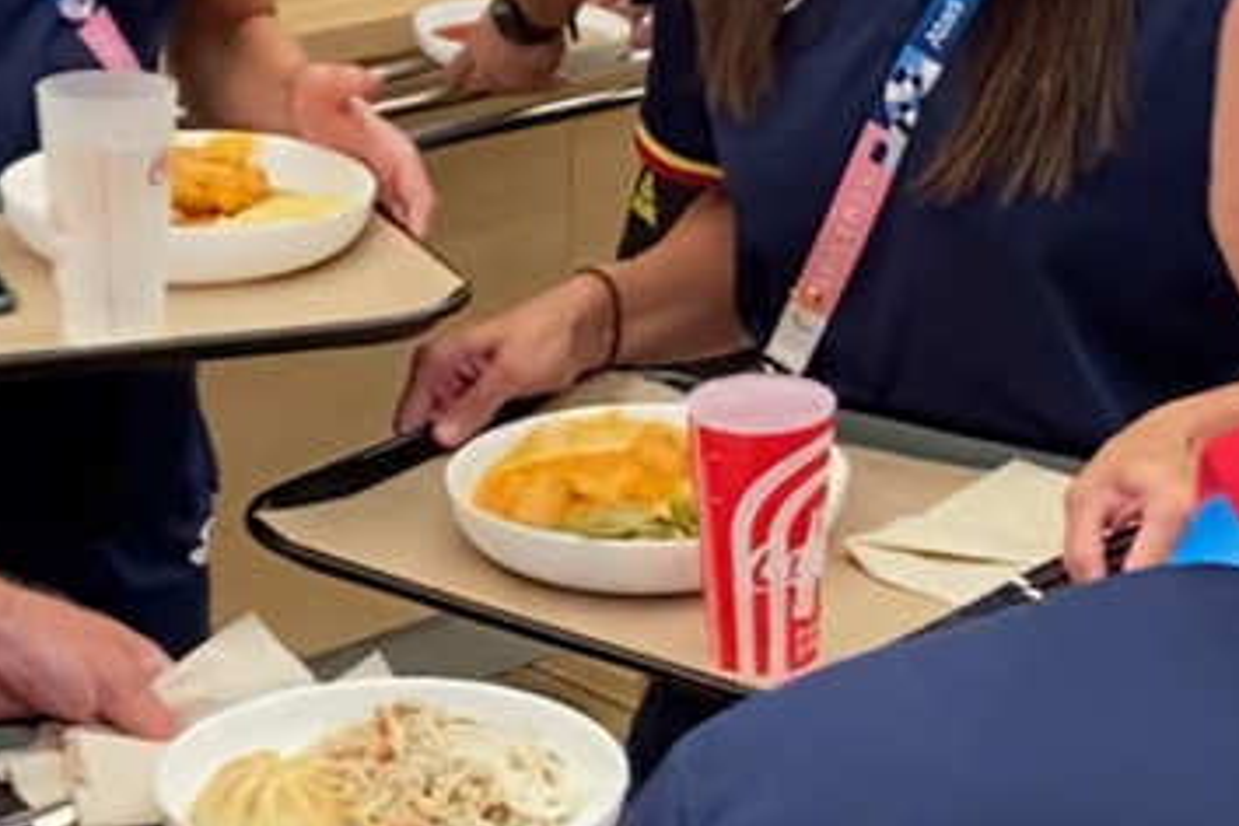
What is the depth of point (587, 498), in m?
1.880
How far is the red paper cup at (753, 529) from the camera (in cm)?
177.1
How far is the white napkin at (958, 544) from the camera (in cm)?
194.3
